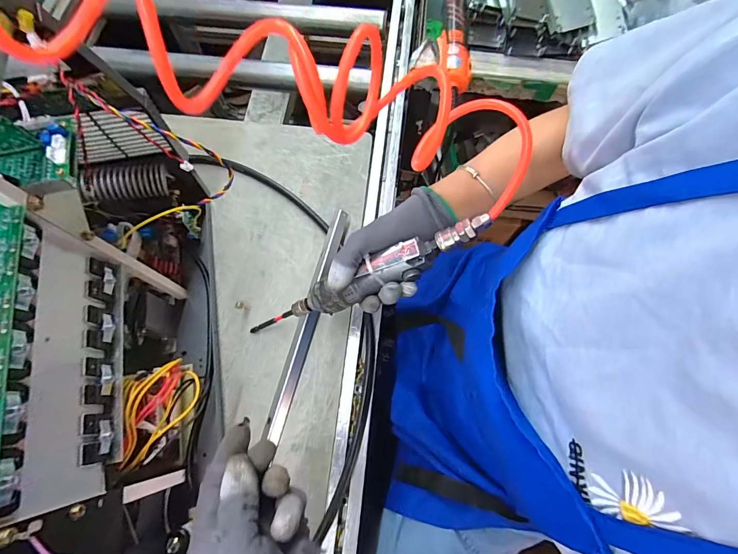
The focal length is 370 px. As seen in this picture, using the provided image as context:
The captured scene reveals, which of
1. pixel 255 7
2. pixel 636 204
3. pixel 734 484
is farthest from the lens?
pixel 255 7

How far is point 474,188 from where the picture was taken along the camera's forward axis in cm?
37.6

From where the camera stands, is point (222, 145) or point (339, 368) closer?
point (339, 368)

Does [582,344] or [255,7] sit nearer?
[582,344]

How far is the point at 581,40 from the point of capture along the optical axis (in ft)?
1.93

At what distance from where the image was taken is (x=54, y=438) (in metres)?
0.40

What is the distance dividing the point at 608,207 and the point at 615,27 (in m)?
0.55

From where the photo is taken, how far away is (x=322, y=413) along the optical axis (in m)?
0.45

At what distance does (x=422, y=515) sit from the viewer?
0.48m

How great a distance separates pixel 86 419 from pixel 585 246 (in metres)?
0.39

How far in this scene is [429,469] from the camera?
19.50 inches

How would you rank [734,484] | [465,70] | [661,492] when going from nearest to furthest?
1. [734,484]
2. [661,492]
3. [465,70]

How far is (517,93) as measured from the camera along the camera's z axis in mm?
621

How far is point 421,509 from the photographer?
484 mm

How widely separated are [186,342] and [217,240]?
14.6cm

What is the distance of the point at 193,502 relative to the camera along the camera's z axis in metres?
0.41

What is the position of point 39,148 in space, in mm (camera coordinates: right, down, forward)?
(-258, -100, 288)

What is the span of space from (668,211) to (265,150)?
20.81 inches

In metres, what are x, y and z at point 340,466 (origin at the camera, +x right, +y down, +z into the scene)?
(-0.033, 0.221, 0.430)

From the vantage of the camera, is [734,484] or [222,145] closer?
[734,484]

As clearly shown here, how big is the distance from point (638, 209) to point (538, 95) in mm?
515

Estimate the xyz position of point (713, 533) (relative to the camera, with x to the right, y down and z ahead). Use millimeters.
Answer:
(148, 111, 158)

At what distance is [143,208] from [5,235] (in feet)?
0.84
